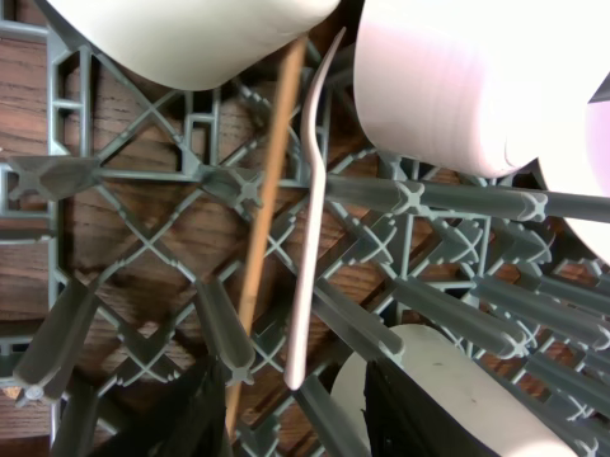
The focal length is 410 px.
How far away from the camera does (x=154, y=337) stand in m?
0.184

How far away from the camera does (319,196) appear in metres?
0.174

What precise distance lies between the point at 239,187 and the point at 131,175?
58 mm

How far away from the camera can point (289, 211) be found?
0.199 m

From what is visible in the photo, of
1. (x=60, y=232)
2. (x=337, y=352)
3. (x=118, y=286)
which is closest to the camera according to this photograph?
(x=60, y=232)

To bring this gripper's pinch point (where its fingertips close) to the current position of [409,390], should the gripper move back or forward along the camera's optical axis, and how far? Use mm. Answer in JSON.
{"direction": "back", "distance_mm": 20}

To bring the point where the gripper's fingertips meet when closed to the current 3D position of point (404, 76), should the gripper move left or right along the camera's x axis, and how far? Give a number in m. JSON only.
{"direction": "right", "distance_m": 0.033}

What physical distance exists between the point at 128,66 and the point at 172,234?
10.1 centimetres

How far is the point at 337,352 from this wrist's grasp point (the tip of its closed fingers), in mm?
130

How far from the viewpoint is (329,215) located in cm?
21.6

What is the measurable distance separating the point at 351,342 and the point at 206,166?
93 millimetres

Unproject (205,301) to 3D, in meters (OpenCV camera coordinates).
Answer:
(-0.039, 0.028, 0.160)

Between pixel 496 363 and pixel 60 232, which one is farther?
pixel 496 363

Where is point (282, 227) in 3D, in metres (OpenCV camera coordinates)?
(-0.010, 0.000, 0.186)

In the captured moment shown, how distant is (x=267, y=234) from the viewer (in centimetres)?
17.3

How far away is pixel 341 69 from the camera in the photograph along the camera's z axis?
17.2 cm

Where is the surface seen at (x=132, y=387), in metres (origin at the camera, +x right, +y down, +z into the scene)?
(-0.084, 0.078, 0.199)

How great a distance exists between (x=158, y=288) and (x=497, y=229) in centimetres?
19.5

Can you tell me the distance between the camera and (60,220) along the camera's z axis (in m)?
0.168

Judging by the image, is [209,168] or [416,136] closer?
[416,136]

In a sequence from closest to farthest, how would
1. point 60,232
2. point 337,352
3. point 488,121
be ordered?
point 488,121, point 60,232, point 337,352

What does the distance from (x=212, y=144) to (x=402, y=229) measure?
10.7 centimetres

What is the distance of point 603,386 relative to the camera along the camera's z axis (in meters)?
0.233

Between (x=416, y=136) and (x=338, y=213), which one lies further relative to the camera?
(x=338, y=213)

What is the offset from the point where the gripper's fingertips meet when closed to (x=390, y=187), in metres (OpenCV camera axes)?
(0.031, -0.048, 0.043)

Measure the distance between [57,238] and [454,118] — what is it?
0.157m

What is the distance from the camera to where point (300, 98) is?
181 millimetres
